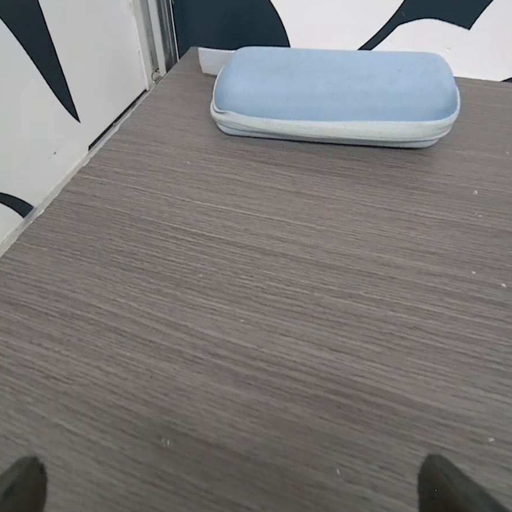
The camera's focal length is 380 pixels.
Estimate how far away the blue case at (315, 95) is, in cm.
26.1
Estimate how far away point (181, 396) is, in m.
0.17
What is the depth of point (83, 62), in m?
0.36
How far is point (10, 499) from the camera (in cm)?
8.2
